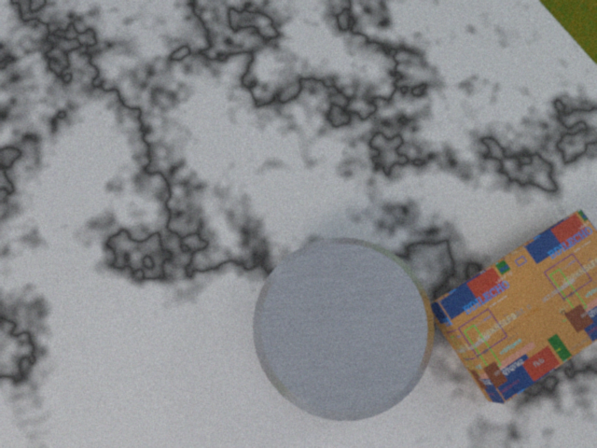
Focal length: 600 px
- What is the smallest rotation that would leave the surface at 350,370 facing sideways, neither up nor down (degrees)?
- 90 deg
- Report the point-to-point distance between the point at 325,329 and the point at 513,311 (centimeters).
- 9.3 centimetres
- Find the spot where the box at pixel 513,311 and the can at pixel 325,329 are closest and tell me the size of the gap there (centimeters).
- 0.4 centimetres
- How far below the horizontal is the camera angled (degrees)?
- 76 deg
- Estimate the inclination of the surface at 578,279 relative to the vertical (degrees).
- 90 deg
